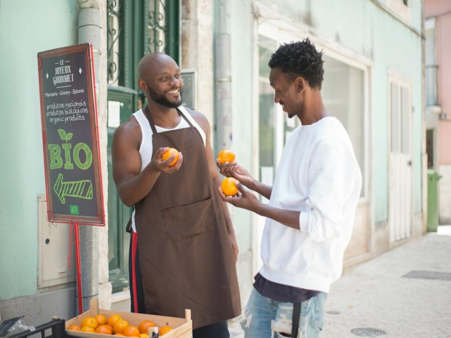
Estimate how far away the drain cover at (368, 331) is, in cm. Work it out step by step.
Edges: (350, 332), (385, 332)
Real size ≈ 31.7 cm
Size in the image = 385 − 350 = 35 px
Focal length ≈ 570 px
Depth = focal length × real size / size in the image = 570 × 31.7 / 35 = 516.3 cm
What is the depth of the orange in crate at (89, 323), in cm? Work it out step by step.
Edges: (81, 322), (98, 322)
Real size ≈ 8.0 cm
Size in the image = 98 − 81 = 17 px
Depth = focal length × real size / size in the image = 570 × 8.0 / 17 = 268.2 cm
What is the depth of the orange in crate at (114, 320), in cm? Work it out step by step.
Edges: (107, 324), (119, 314)
Real size ≈ 7.3 cm
Size in the image = √((119 − 107)² + (324 − 314)²) = 16 px
Depth = focal length × real size / size in the image = 570 × 7.3 / 16 = 260.1 cm
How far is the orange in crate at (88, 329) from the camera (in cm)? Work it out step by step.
Edges: (80, 328), (95, 330)
Real size ≈ 6.6 cm
Size in the image = √((95 − 80)² + (330 − 328)²) = 15 px
Depth = focal length × real size / size in the image = 570 × 6.6 / 15 = 250.8 cm
